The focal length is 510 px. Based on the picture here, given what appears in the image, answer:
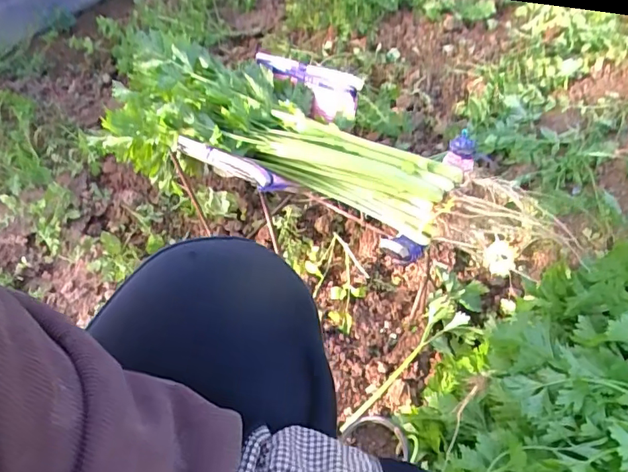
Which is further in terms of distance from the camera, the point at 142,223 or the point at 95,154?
the point at 95,154

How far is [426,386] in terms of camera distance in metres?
0.683

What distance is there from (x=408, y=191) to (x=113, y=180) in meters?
0.654

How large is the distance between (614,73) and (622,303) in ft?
2.381

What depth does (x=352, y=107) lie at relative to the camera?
0.663 m

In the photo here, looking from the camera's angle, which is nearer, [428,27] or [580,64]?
[580,64]

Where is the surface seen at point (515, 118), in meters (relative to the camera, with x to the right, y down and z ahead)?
(0.394, -0.229, 0.986)

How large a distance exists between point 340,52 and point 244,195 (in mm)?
414

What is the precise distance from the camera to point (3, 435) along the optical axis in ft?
0.555

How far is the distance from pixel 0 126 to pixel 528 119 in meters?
1.069

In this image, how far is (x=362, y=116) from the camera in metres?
0.986

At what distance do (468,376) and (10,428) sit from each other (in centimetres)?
54.4

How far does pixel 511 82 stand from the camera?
3.487 ft

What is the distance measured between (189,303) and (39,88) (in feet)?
3.532

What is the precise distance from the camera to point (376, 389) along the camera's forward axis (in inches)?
26.82

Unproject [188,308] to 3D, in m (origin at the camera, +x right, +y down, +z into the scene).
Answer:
(-0.079, 0.046, 0.319)

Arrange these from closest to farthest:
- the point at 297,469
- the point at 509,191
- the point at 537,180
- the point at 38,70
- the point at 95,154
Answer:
the point at 297,469, the point at 509,191, the point at 537,180, the point at 95,154, the point at 38,70

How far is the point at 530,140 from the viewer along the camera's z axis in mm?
928

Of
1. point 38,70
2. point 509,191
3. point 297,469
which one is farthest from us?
point 38,70

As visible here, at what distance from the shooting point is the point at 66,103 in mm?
1137

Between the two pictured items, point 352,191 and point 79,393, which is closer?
point 79,393

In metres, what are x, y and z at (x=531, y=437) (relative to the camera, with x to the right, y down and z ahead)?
(0.239, 0.221, 0.556)

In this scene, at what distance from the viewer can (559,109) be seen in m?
1.024
